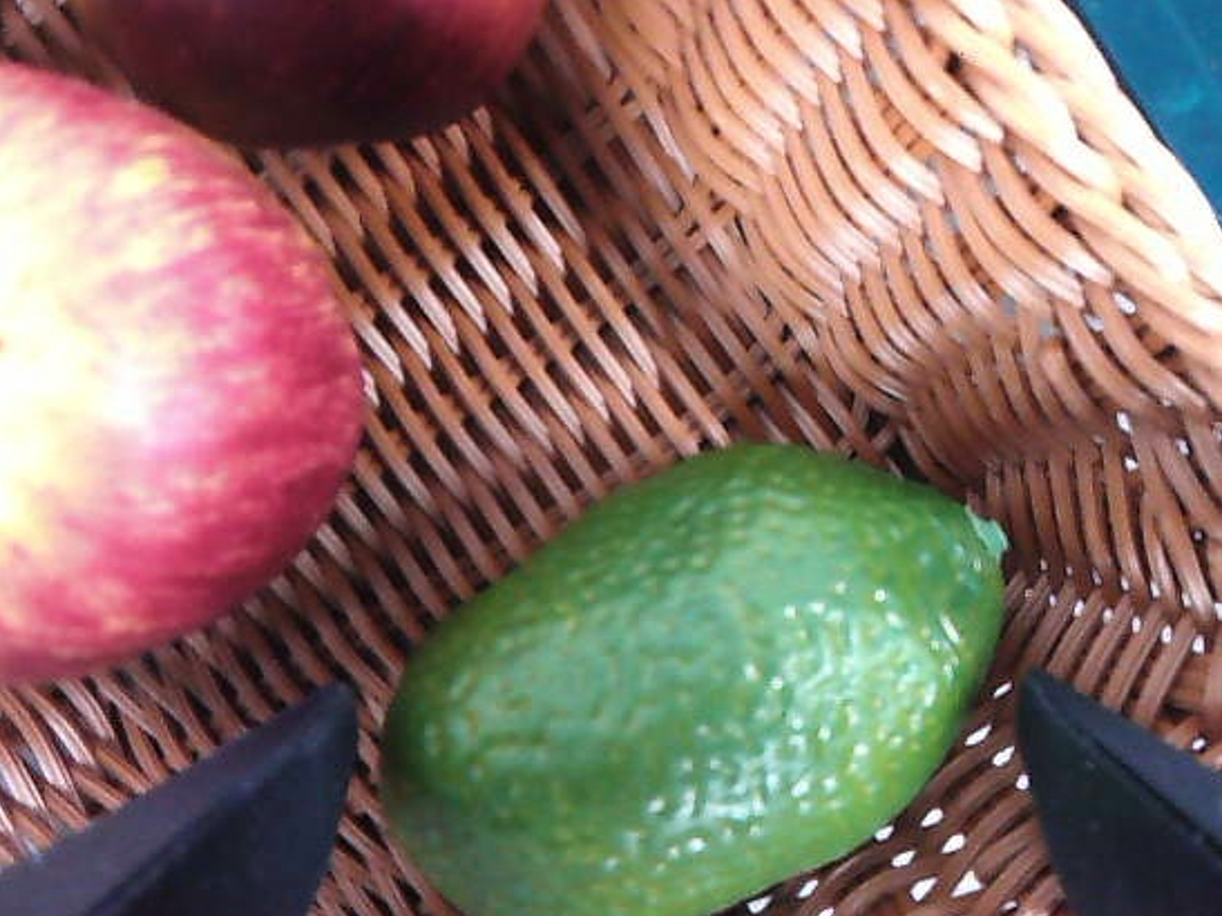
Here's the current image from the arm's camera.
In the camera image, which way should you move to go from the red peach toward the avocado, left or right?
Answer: right
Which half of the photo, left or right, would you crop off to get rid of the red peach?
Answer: left
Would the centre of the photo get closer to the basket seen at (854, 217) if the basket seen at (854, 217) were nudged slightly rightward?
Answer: no
